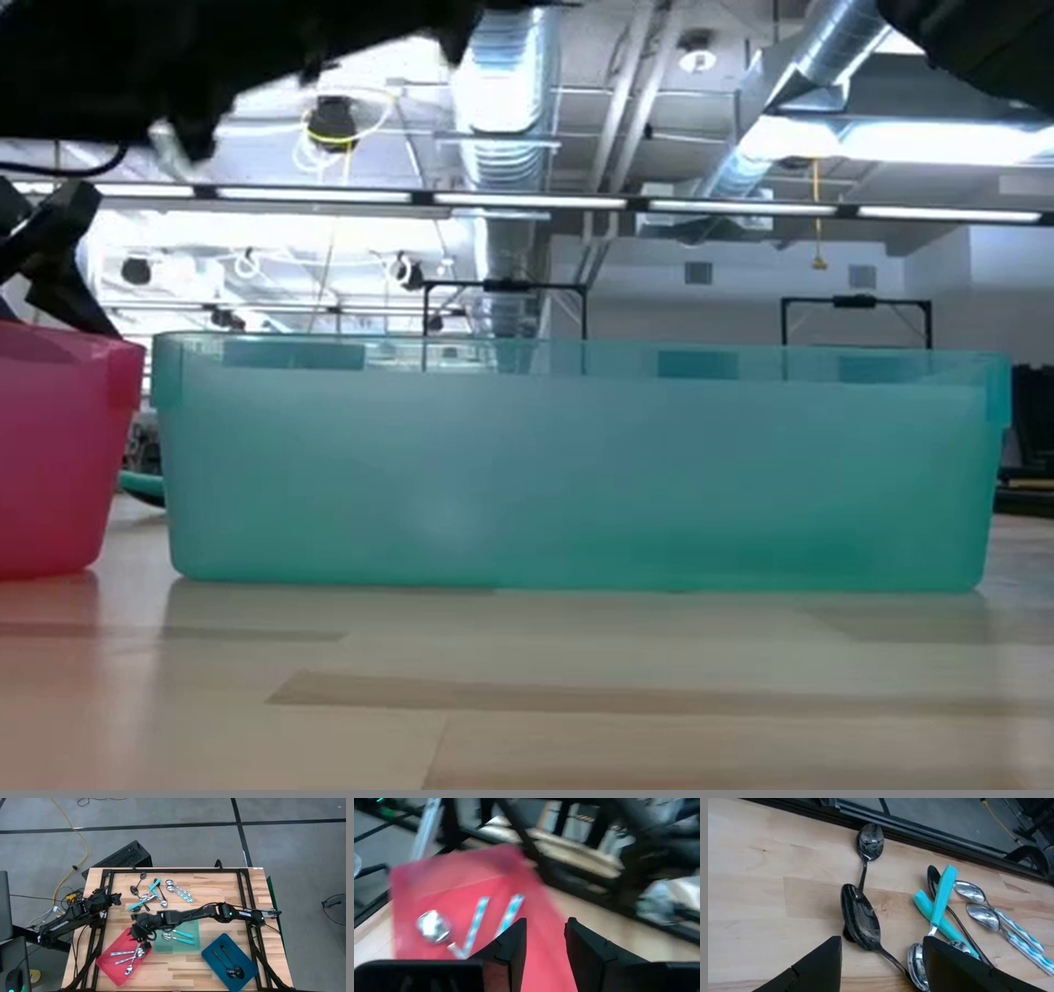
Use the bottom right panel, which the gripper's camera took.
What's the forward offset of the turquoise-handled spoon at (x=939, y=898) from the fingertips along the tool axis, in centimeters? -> 20.1 centimeters
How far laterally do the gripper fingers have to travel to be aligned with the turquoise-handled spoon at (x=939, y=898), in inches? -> Right by 3.5 inches
